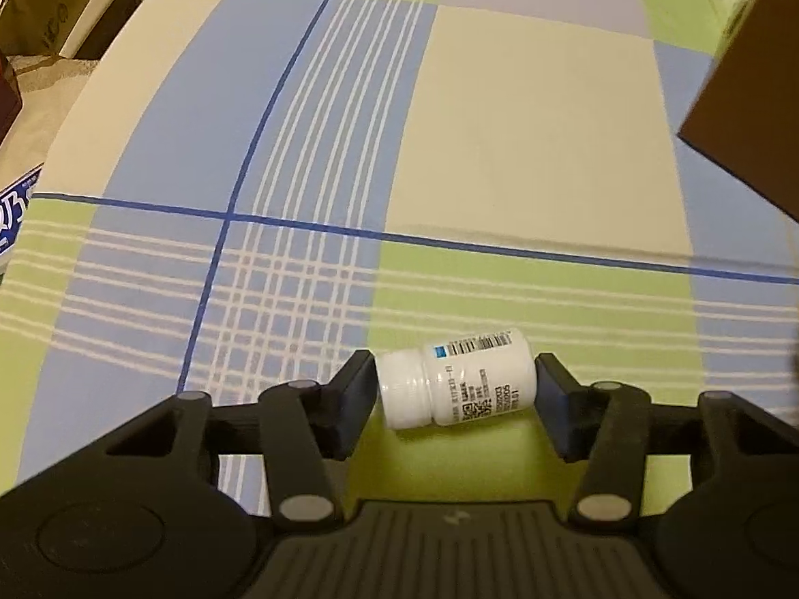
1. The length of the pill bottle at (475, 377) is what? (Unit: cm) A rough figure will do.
4 cm
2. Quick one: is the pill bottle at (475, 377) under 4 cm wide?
yes
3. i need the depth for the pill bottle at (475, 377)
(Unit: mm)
140 mm
